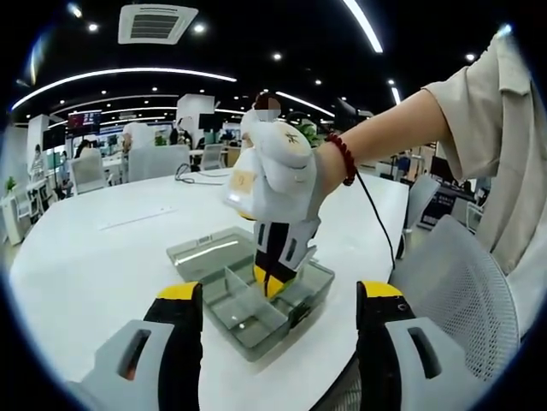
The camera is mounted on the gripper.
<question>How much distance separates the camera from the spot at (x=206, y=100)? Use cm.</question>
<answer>The spot at (x=206, y=100) lies at roughly 468.7 cm from the camera.</answer>
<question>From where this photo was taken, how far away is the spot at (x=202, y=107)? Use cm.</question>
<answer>The distance between the lens and the spot at (x=202, y=107) is 468.9 cm.</answer>
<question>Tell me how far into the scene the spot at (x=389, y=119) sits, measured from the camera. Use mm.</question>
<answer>The spot at (x=389, y=119) appears at a camera distance of 140 mm.</answer>
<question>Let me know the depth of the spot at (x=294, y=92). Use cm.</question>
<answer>Along the camera's viewing axis, the spot at (x=294, y=92) is 472.8 cm out.</answer>
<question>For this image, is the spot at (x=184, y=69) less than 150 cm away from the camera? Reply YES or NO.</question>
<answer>NO</answer>
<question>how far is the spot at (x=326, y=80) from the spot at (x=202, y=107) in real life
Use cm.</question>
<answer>The distance separating the spot at (x=202, y=107) and the spot at (x=326, y=80) is roughly 374.7 cm.</answer>
